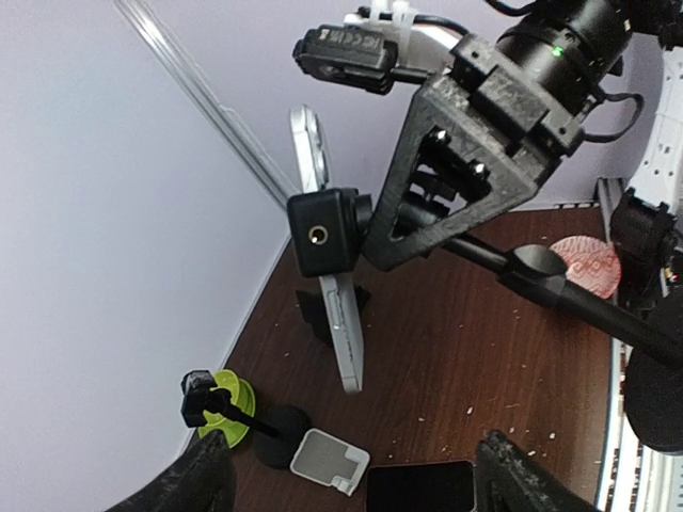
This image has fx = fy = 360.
### what depth is the green spool located at x=247, y=398 at
Give it in mm.
609

### Say which is more distant from the camera: the spot at pixel x=560, y=297 or the small white stand located at x=329, y=461.
small white stand located at x=329, y=461

### how far is the green spool located at x=247, y=398 from the small white stand located at x=329, y=461 in real life
Give it in mm.
248

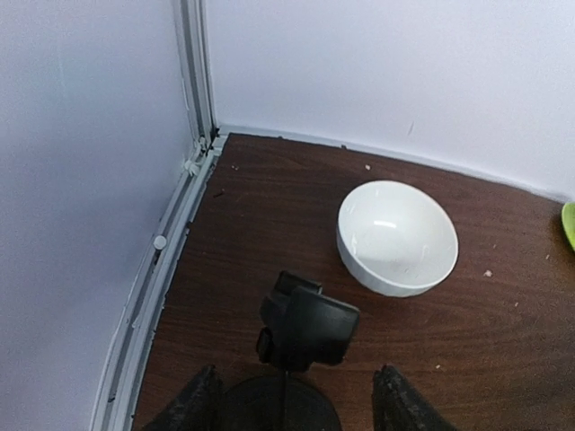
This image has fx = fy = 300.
### what depth is the bowl located at x=397, y=237 at
Give it in mm.
310

### Say which is more distant from the camera: the empty phone stand located at x=305, y=326 or the spot at pixel x=405, y=280.
spot at pixel x=405, y=280

### how far is the spot at pixel x=394, y=39 from the spot at pixel x=311, y=32 in real life
Give it in mm.
104

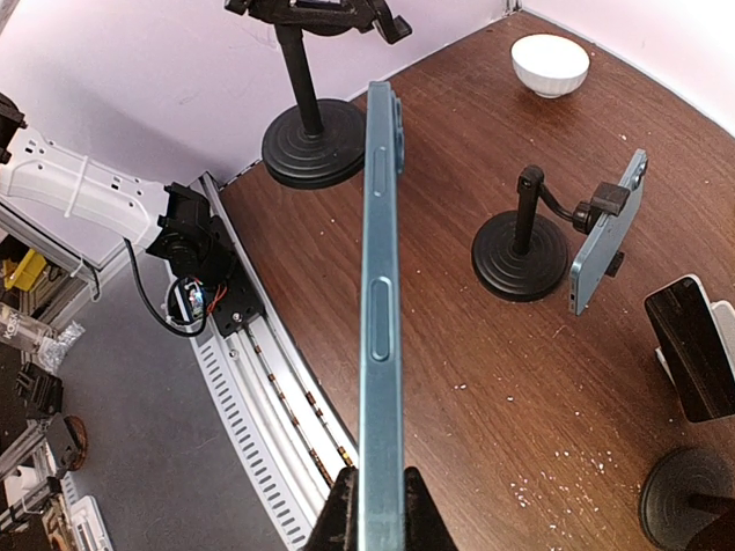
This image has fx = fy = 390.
### what depth is the blue phone located at x=381, y=287 at
Give it in mm.
78

### Say which is more distant from the camera: the spot at pixel x=616, y=423 or the spot at pixel x=207, y=420.
spot at pixel x=207, y=420

### how far is the spot at pixel x=616, y=423 from the blue phone located at x=381, y=287 in real life
Give it in mm.
377

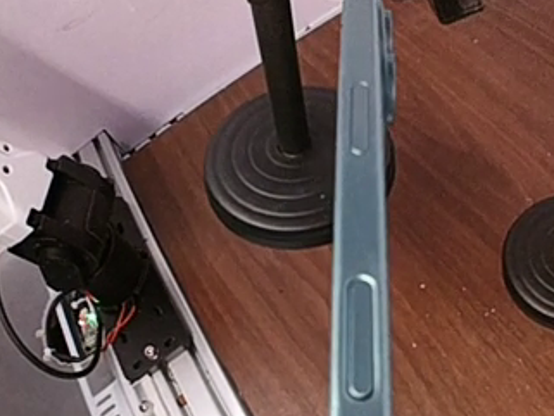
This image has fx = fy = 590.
### what depth is the black round-based phone stand located at x=292, y=161 at
Give it in mm.
331

### Say which is more distant from the camera: the spot at pixel x=259, y=197 or the slim teal-edged phone located at x=359, y=292.
spot at pixel x=259, y=197

### how far is the slim teal-edged phone located at x=359, y=292 from the black round-based phone stand located at x=292, y=161 in real life
Give it in mm.
257

